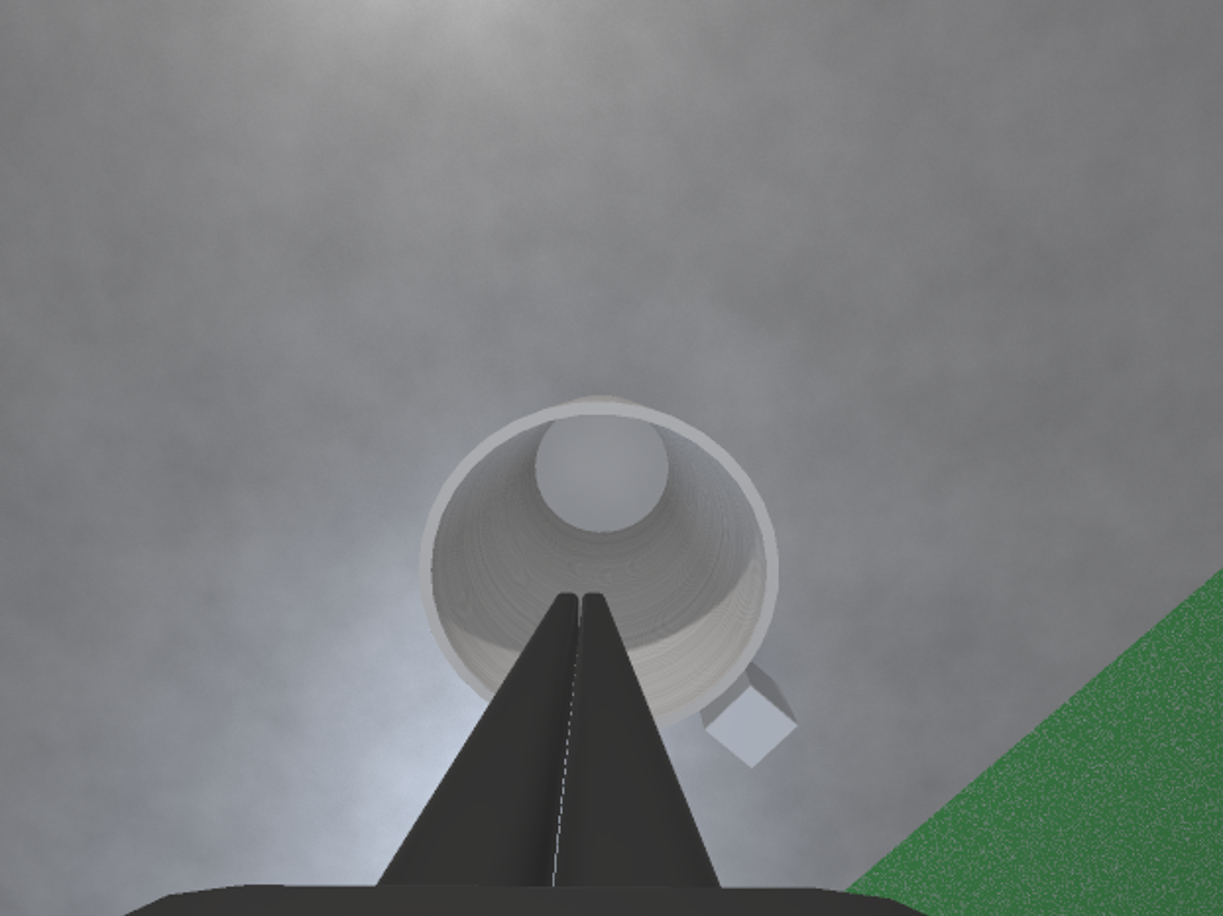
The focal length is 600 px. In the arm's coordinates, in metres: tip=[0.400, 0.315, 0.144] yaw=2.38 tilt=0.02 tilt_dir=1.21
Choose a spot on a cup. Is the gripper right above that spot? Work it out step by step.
Cup: pixel (608, 539)
Going straight down, the gripper lands at: (590, 492)
Gap right in the picture: about 0.008 m
Gap up in the picture: about -0.019 m
Picture right, in the arm's axes = (cos(yaw), sin(yaw)) = (cos(2.38), sin(2.38)) = (-0.724, 0.690)
Picture up, in the arm's axes = (-sin(yaw), cos(yaw)) = (-0.690, -0.724)
Move = gap right * picture right + gap up * picture up = 0.008 * (-0.724, 0.690) + (-0.019) * (-0.690, -0.724) = (0.007, 0.019) m
Target = tip + move = (0.400, 0.315) + (0.007, 0.019) = (0.407, 0.334) m
Distance to move = sqrt(0.007^2 + 0.019^2) = 0.02025 m
Lined up (within 0.02 m)? 0.02025 >= 0.02, so no
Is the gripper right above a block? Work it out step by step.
Block: pixel (750, 716)
Going straight down, the gripper lands at: (590, 492)
Gap right in the picture: about 0.066 m
Gap up in the picture: about -0.089 m
Picture right, in the arm's axes = (cos(yaw), sin(yaw)) = (cos(2.38), sin(2.38)) = (-0.724, 0.690)
Picture up, in the arm's axes = (-sin(yaw), cos(yaw)) = (-0.690, -0.724)
Move = gap right * picture right + gap up * picture up = 0.066 * (-0.724, 0.690) + (-0.089) * (-0.690, -0.724) = (0.014, 0.110) m
Target = tip + move = (0.400, 0.315) + (0.014, 0.110) = (0.414, 0.425) m
Distance to move = sqrt(0.014^2 + 0.110^2) = 0.111 m
Lined up (within 0.02 m)? 0.111 >= 0.02, so no
